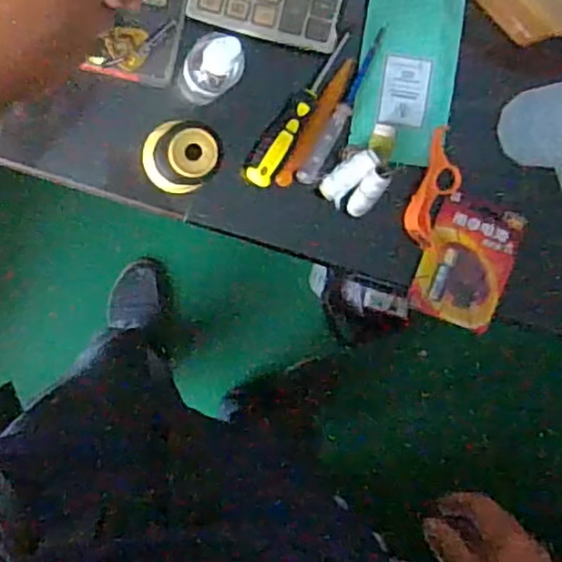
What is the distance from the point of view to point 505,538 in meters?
0.556

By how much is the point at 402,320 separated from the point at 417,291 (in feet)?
0.099

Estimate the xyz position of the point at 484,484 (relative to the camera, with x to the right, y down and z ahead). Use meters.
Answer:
(0.171, 0.172, 0.606)

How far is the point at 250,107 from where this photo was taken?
0.562 meters

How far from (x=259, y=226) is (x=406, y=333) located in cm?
16.8

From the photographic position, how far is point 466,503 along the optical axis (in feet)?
1.888

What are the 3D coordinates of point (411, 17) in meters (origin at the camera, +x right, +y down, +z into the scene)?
(0.113, -0.232, 0.578)

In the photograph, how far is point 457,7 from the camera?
1.920ft

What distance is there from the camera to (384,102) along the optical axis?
1.915ft

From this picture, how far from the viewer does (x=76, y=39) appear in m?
0.493

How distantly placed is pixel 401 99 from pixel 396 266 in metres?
0.150

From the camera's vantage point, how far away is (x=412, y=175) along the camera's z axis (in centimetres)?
59.9

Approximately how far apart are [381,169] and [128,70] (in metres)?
0.224

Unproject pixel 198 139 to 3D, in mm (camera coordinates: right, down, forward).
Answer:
(-57, -97, 441)

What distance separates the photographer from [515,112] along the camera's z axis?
1.990 feet

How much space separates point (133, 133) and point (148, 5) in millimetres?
106

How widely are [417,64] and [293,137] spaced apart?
13.6 centimetres

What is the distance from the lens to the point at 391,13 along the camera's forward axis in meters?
0.571
